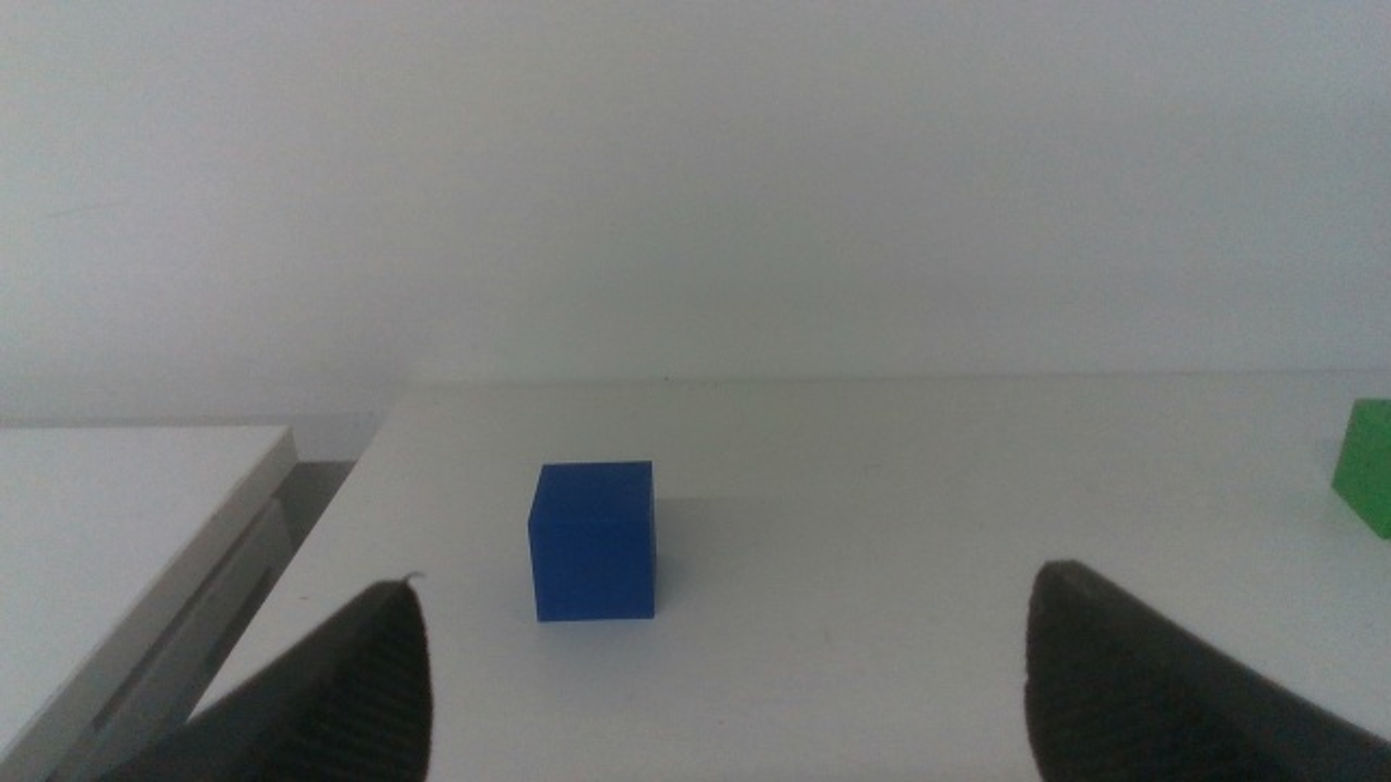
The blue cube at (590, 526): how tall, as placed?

2.1 inches

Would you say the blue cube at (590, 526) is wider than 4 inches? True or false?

false

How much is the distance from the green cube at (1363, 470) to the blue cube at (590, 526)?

14.9 inches

